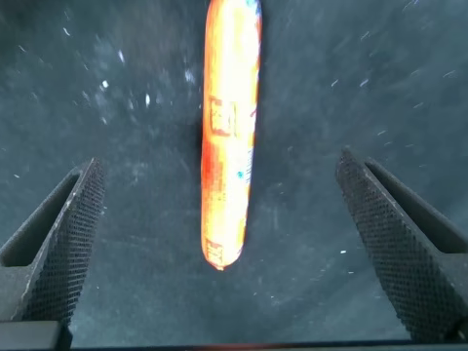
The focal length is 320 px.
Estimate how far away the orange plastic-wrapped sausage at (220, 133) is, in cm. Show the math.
True size: about 2.8 cm
Edge pixels: (203, 133), (254, 135)
Size in the image = sqrt((254 - 203)^2 + (135 - 133)^2) = 51 px
Depth = focal length * true size / size in the image = 320 * 2.8 / 51 = 17.6 cm
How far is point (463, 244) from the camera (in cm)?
7.9
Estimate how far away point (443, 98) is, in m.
0.197
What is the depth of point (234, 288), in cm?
24.6
